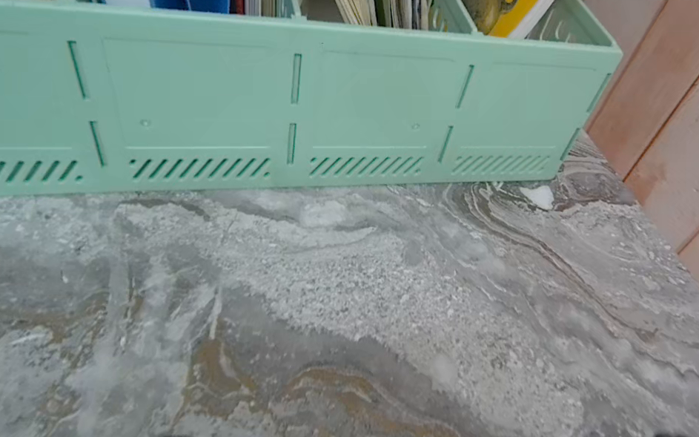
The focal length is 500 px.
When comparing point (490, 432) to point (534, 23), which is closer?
point (490, 432)

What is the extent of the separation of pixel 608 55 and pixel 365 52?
125 mm

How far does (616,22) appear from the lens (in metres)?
0.366

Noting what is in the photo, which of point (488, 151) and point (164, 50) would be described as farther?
point (488, 151)

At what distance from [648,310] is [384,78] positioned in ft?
0.594

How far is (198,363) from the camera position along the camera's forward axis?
0.210 meters

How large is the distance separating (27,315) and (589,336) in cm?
24.2

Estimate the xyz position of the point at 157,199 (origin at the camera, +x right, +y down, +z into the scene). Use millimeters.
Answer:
(-88, -10, 254)

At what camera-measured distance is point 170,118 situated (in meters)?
0.224

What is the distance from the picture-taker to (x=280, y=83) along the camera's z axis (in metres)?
0.218

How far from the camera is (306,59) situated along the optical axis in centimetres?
21.1

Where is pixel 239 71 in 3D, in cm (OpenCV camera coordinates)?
(-4.4, -5.7, 21.2)

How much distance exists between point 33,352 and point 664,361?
273 millimetres

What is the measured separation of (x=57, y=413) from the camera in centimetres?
19.5

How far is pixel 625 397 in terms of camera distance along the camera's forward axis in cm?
22.0

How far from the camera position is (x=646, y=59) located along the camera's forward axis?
0.341 meters

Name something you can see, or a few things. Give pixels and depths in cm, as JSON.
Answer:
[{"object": "mint-green file holder", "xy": [205, 109], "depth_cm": 22.3}]

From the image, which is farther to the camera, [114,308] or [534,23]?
[534,23]
